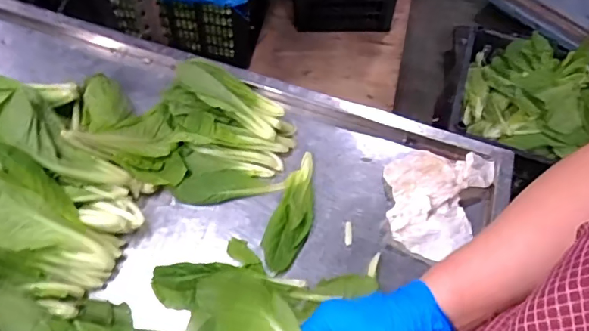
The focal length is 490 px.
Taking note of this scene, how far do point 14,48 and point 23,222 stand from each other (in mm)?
298

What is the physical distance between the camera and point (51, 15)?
2.248 feet

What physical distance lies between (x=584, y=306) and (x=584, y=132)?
2.616 ft

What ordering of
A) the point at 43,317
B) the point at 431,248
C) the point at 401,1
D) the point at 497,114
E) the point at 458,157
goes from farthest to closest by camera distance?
the point at 401,1
the point at 497,114
the point at 458,157
the point at 431,248
the point at 43,317

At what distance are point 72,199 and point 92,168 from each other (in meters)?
0.040

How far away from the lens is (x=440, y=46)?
1.677m

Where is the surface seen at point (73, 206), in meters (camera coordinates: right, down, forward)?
(-0.236, 0.044, 0.521)

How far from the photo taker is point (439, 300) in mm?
382

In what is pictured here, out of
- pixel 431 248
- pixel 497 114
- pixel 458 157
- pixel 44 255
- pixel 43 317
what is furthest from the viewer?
pixel 497 114

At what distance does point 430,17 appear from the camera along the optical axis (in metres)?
1.687

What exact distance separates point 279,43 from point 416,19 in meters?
0.495

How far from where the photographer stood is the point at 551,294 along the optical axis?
0.271m

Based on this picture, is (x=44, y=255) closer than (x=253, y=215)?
Yes

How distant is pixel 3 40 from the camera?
67.2cm

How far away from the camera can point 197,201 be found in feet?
1.956

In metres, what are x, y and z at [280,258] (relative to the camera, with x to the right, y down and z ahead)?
(-0.017, 0.109, 0.575)

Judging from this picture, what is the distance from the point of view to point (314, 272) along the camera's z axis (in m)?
0.563

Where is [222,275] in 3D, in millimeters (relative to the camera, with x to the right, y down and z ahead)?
(-80, 121, 538)

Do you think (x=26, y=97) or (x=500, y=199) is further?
(x=500, y=199)

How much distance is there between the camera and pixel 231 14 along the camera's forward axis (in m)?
1.279

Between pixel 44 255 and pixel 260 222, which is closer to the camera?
pixel 44 255

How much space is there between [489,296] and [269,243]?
0.269 m
